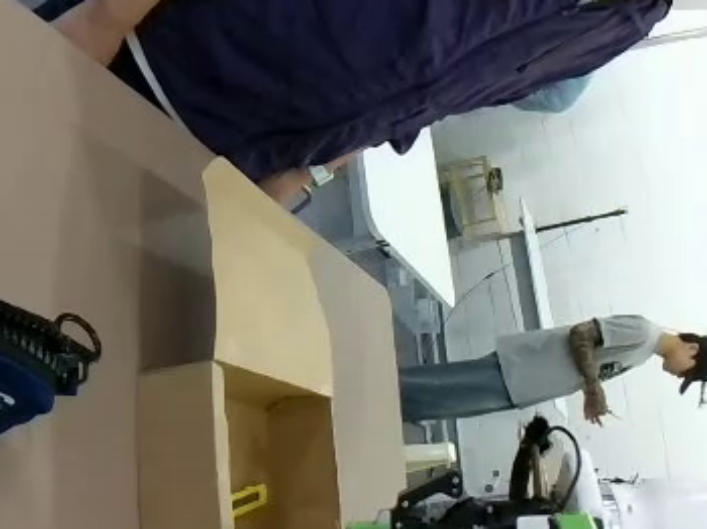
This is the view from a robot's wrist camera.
1. From this vantage point, how far off is point (158, 223)? (Unit: cm) A rough figure will do. Reply in plain English.
Somewhere near 71 cm.
2. the box at (182, 463) vs point (255, 110), which is further away
Reply in plain English.
point (255, 110)
3. Is point (31, 275) out past 20 cm from the camera? Reply YES or NO.
YES
4. Find the distance between point (308, 330) and the camera. (Unit: cm) A rough figure will do. Reply in plain English.
Point (308, 330) sits about 79 cm away.
5. What's the depth to point (661, 225)? (Unit: cm) A rough figure will do. Reply in plain English.
415 cm, roughly.
